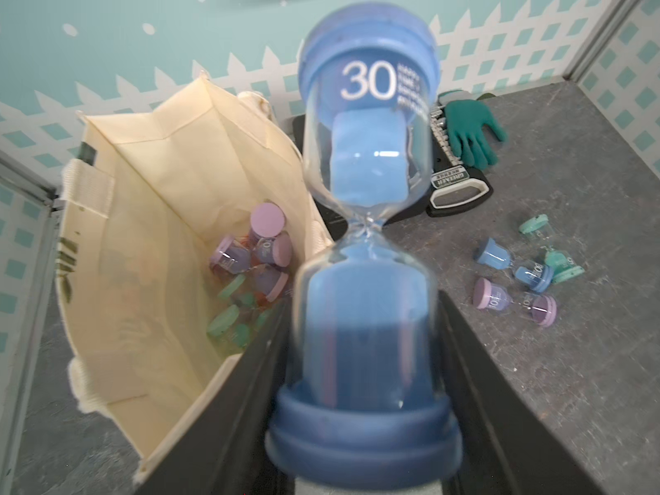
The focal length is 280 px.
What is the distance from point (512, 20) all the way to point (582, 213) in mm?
375

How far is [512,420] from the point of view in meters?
0.055

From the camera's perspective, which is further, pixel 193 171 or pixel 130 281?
pixel 193 171

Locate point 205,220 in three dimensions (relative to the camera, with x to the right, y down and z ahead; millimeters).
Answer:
(-178, -37, 404)

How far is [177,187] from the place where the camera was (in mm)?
346

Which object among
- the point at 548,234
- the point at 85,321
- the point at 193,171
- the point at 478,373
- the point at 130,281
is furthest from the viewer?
the point at 548,234

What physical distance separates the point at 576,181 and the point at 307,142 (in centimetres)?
67.5

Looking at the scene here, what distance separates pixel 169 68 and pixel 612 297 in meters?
0.776

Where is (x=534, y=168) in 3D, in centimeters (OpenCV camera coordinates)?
(42.4, -15.4, 55.2)

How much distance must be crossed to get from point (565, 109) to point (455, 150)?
0.359 m

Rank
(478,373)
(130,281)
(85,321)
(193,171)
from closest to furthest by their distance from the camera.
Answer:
(478,373) → (85,321) → (130,281) → (193,171)

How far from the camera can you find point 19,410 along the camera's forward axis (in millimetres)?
399

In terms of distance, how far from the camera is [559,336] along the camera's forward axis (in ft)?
1.376

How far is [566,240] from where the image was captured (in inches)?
18.85

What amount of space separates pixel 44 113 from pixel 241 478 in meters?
0.601

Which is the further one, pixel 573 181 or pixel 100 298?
pixel 573 181

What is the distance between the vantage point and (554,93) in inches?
25.12

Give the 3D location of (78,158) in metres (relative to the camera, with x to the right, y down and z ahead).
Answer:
(-0.210, -0.070, 0.237)

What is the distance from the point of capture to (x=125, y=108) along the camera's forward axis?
1.458ft

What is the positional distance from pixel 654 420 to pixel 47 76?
964mm

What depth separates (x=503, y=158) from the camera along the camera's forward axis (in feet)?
1.852

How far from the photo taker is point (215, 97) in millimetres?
279

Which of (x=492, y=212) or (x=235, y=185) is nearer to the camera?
(x=235, y=185)
